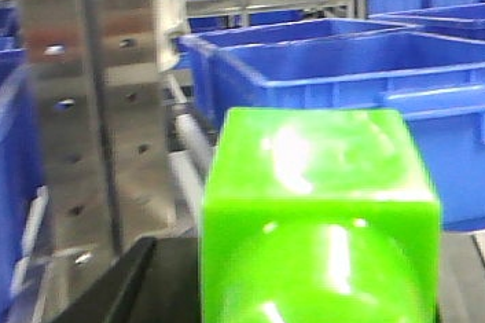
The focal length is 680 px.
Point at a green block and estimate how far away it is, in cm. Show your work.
Pixel: (318, 199)
Edges: (199, 276), (437, 276)
Size in the image = 437 - 199 = 238 px
Actual size: about 3.0 cm
Distance = focal length * actual size / size in the image = 680 * 3.0 / 238 = 8.6 cm
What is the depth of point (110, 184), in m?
0.573
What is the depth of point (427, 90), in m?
0.627
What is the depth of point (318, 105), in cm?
70.5
